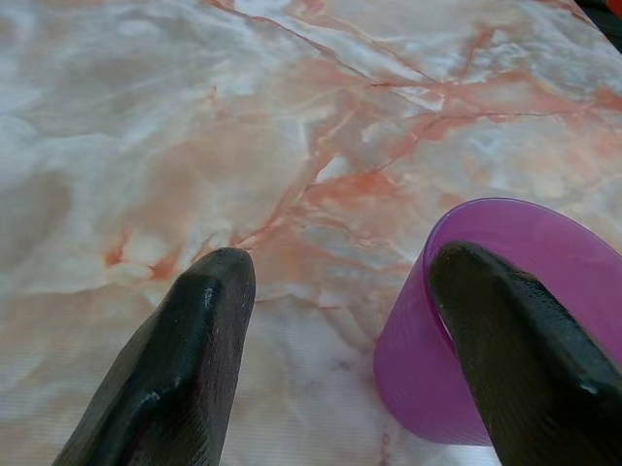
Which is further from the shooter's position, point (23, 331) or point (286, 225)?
point (286, 225)

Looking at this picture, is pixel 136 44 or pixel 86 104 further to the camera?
pixel 136 44

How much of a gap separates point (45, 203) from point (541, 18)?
0.555 meters

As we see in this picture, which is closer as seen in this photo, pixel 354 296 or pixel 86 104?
pixel 354 296

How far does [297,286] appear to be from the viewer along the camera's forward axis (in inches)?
7.64

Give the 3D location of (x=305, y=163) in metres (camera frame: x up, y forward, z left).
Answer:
(0.045, 0.246, 0.003)

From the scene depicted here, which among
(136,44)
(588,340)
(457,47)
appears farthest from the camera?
(457,47)

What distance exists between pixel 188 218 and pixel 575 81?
402mm

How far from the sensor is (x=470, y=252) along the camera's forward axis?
9.0 cm

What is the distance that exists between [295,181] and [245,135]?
49 millimetres

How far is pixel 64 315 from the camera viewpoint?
168 mm

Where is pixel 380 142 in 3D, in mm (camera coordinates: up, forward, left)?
(64, 272, -49)

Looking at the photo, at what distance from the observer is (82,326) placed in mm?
166

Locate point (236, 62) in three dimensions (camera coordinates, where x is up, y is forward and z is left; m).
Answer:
(0.132, 0.298, 0.056)

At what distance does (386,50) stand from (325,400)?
12.04 inches

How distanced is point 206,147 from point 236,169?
0.026 metres

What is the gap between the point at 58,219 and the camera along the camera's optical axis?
194 millimetres

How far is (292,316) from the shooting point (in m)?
0.184

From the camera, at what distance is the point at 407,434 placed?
0.163m

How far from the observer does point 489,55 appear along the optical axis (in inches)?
15.06

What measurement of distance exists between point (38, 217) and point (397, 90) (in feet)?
0.860

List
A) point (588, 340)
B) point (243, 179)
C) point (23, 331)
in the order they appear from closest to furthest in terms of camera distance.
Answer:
1. point (588, 340)
2. point (23, 331)
3. point (243, 179)

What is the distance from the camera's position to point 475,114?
12.37 inches
